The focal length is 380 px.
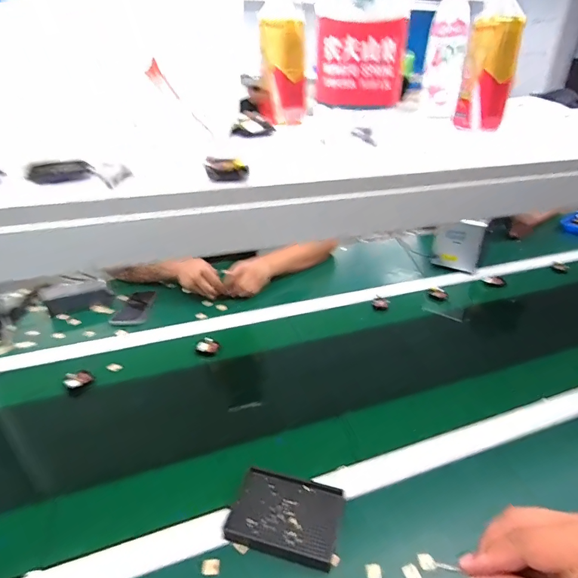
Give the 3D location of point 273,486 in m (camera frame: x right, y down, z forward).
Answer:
(-0.021, 0.267, 0.512)

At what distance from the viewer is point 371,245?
1187 millimetres

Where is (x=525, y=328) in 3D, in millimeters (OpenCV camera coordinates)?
(974, 165, 1514)

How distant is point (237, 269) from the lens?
0.929 meters

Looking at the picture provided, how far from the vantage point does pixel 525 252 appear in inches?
51.88

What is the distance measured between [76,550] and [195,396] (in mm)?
617

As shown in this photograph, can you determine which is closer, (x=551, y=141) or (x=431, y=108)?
(x=431, y=108)

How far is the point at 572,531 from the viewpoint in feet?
0.779

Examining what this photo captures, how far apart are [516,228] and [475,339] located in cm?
50.8

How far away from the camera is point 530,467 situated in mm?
528

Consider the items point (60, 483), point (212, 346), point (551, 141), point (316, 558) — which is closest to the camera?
point (316, 558)

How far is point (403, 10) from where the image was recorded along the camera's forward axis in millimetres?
334

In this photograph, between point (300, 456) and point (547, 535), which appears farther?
point (300, 456)

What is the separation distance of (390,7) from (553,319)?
151.3cm

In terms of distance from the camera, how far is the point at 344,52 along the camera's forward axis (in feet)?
1.145

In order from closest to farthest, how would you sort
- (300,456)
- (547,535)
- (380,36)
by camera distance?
1. (547,535)
2. (380,36)
3. (300,456)

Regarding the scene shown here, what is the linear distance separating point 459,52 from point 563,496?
70.2cm

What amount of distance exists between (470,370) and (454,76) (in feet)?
4.148

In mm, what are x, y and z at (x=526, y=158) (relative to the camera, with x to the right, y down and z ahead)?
(704, -385, 1097)

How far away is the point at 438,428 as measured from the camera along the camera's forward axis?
2.321ft

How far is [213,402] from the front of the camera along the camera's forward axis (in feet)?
3.928

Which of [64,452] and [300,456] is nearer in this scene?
[300,456]

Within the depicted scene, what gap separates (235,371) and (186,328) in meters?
0.433
